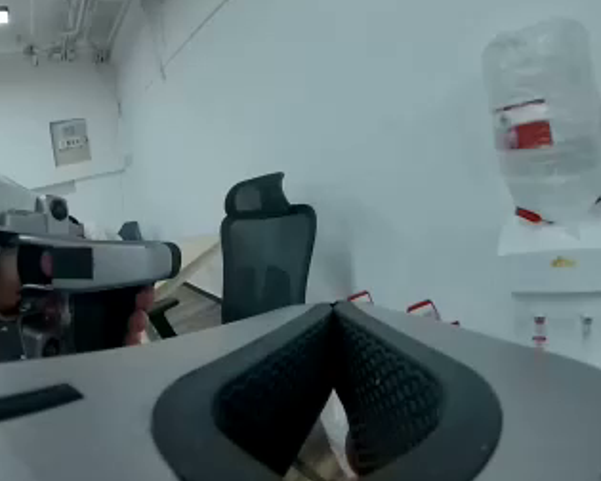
Give me the range from the camera to the dispenser. (in metres) Number only.
Answer: 0.480
How far does the spot at (119, 12) sit from the spot at (100, 60)? (in metres) Number only.
Answer: 0.914
Give me the depth of the spot at (477, 312). (in metres) Number only.
Answer: 0.886
